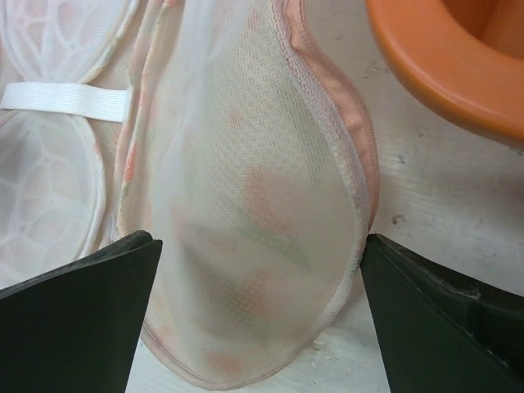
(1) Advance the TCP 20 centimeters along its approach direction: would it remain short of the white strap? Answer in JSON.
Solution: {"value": false}
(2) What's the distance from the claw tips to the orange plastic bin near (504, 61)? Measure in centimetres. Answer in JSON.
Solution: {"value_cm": 10.4}
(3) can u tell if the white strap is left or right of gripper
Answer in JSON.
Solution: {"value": "left"}
